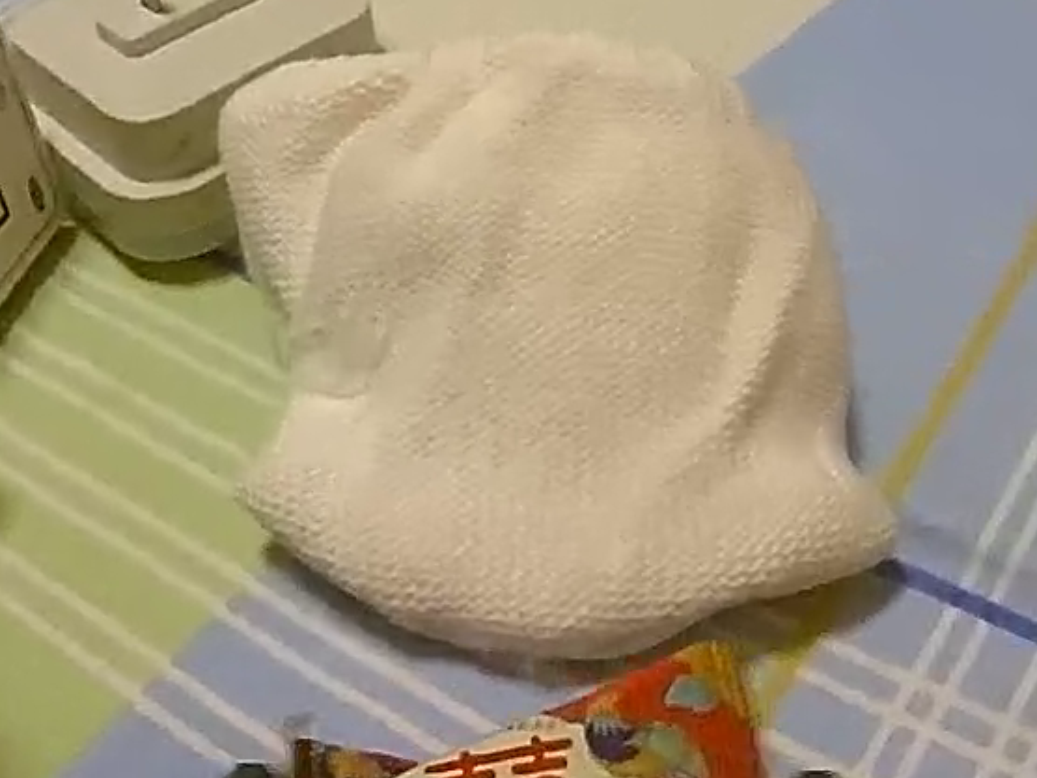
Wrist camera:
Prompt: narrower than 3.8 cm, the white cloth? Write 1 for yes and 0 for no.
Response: 0

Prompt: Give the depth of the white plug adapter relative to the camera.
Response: Somewhere near 23.0 cm.

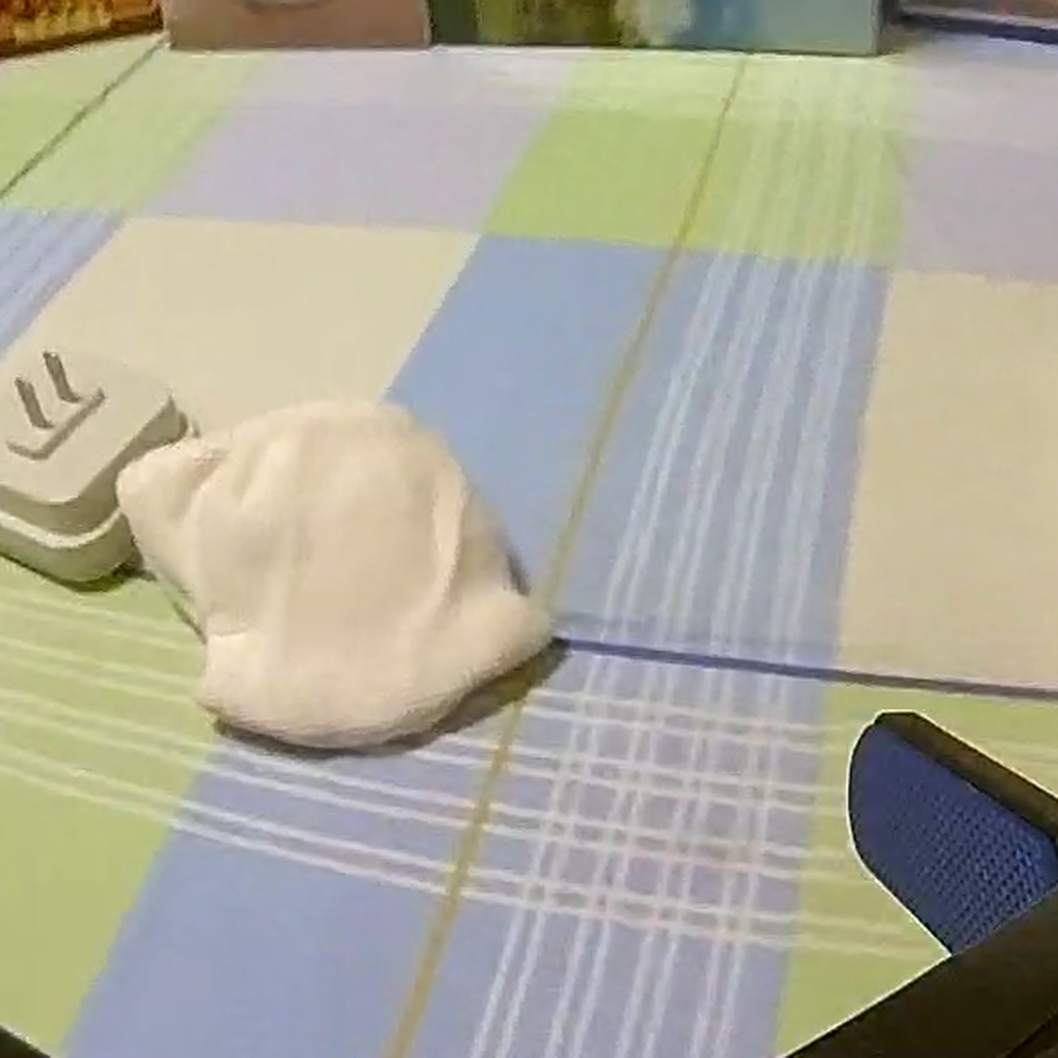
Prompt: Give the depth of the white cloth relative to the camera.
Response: Somewhere near 31.8 cm.

